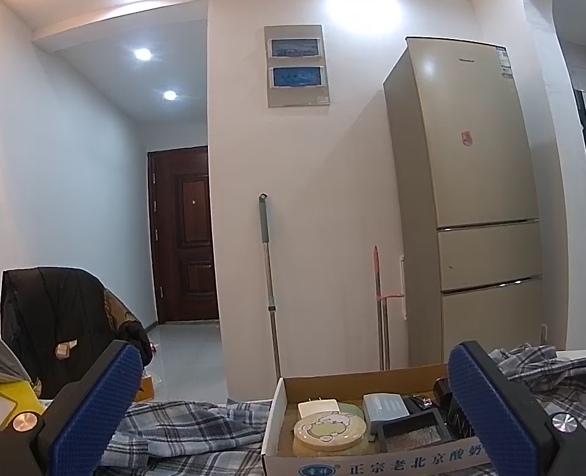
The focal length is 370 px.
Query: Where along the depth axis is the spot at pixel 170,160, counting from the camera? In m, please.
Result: 4.422 meters
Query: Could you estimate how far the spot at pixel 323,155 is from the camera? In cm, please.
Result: 183.6 centimeters
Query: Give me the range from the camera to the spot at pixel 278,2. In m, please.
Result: 1.846 meters
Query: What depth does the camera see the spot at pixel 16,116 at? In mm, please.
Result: 1747 millimeters
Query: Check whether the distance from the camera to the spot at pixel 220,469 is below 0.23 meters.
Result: no
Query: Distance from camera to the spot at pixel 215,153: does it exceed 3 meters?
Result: no
